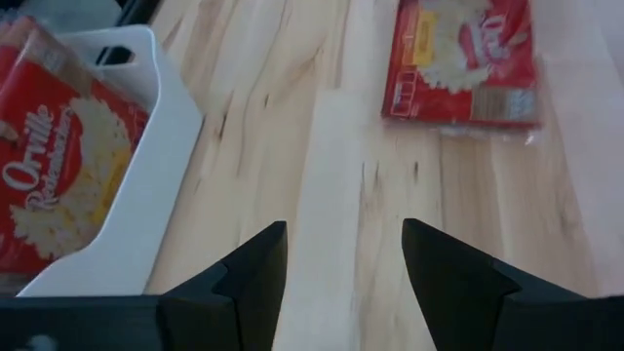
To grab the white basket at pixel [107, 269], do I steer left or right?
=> Left.
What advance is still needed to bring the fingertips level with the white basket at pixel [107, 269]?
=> 5.7 cm.
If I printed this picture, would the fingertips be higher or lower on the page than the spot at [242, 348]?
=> Higher.
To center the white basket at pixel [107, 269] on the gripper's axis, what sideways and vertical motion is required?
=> Left by 13.2 cm, down by 5.7 cm.
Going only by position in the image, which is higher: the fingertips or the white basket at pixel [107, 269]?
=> The fingertips.
